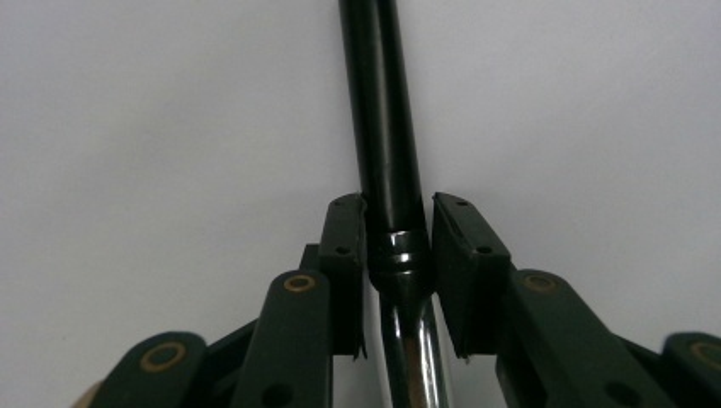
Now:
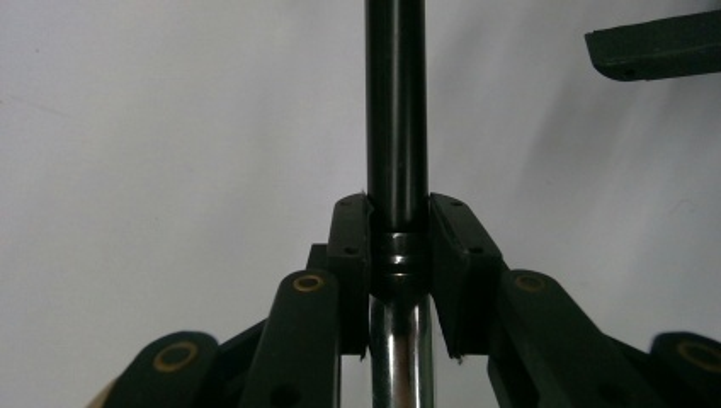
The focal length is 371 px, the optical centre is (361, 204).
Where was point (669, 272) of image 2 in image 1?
out of view
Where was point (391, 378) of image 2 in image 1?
moved
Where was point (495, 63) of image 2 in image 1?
out of view
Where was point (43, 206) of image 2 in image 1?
out of view
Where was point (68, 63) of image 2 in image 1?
out of view
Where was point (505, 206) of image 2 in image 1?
out of view
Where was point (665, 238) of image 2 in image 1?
out of view
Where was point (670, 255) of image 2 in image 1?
out of view
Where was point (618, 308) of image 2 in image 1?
out of view
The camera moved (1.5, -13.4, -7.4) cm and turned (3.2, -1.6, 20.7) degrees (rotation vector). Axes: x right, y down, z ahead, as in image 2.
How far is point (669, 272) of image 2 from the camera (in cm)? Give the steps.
Match in image 1: out of view, so can't triangulate
Depth ≈ 17.9 cm
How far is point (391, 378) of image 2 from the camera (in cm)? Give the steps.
Match in image 1: it moved, so can't triangulate
Depth ≈ 8.2 cm
